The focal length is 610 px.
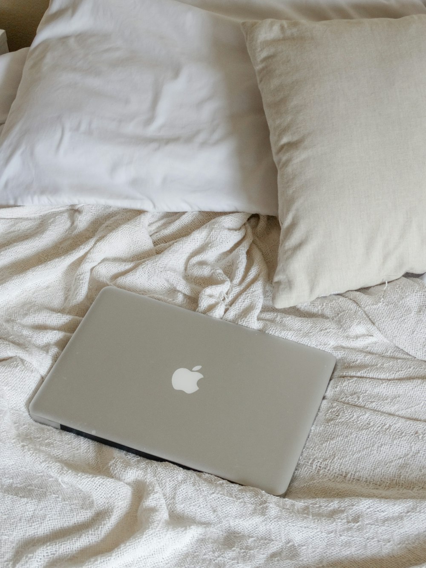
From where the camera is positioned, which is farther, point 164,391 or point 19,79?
point 19,79

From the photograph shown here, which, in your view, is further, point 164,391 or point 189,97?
point 189,97

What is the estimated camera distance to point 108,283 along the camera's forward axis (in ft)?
3.58

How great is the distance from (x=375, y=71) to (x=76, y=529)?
83cm

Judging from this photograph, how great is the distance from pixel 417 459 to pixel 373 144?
0.48 m

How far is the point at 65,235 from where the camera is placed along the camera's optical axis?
1156 mm

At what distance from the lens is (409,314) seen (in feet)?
3.34

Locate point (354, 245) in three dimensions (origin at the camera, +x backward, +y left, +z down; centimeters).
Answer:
(-97, -23, -6)

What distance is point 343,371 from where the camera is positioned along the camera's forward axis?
3.22 ft

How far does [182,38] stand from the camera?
122cm

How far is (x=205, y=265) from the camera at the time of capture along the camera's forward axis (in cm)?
110

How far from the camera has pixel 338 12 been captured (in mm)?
1271

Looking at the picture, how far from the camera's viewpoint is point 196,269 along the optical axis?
110 cm

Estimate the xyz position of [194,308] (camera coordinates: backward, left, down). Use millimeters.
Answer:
(-1062, 32, 43)

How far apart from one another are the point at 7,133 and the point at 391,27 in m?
0.74

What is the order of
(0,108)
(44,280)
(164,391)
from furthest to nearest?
(0,108), (44,280), (164,391)

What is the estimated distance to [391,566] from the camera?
755 millimetres

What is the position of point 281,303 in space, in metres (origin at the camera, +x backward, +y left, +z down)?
(-1.00, -0.11, 0.03)

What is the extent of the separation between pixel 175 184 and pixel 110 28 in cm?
38

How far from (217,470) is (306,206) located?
431mm

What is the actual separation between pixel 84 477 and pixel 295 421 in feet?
1.01

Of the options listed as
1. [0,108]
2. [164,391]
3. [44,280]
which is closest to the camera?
[164,391]

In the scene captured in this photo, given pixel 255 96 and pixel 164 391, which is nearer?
pixel 164 391
